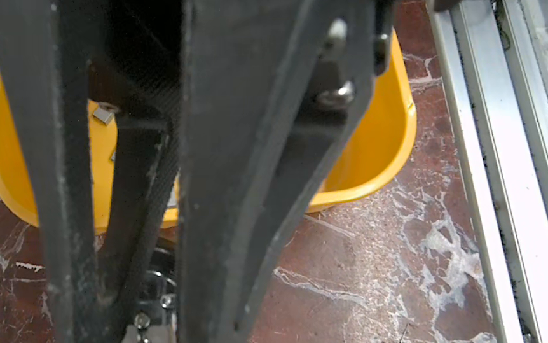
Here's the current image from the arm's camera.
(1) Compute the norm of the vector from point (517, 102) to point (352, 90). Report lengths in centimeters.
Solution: Somewhere around 31.1 cm.
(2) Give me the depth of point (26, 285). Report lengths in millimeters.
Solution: Roughly 256 mm.
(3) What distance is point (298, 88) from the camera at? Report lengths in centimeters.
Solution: The camera is 6.7 cm from point (298, 88).
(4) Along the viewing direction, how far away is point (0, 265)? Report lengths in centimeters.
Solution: It's 25.7 cm away.
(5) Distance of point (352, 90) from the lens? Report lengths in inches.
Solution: The depth is 3.9 in.
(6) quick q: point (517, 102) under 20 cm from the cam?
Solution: Nope
